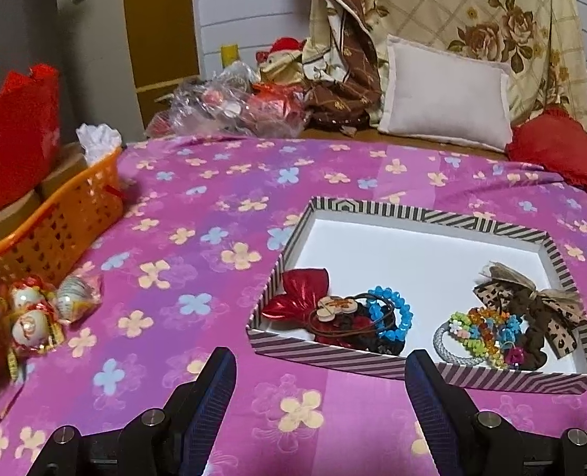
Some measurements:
> Can you tell me whether the striped box near (429,215) or the red bow near (295,297) is closer to the camera? Reply in plain English.
Measured from the camera, the closer of the striped box near (429,215) and the red bow near (295,297) is the red bow.
> Where along the depth axis is the spot at pixel (295,55), counting from the camera? Measure in centimetres. Reply in plain English.
Looking through the camera, the spot at pixel (295,55) is about 93.1cm away.
> Farther one, the spot at pixel (128,36) or the spot at pixel (232,276)? Reply in plain English.
Looking at the spot at pixel (128,36) and the spot at pixel (232,276), the one further back is the spot at pixel (128,36).
> Estimate the camera's range to the spot at pixel (128,406). Measure in centimetres. Reply in plain English.
Relative to the camera, the spot at pixel (128,406) sits at a depth of 23.6cm.
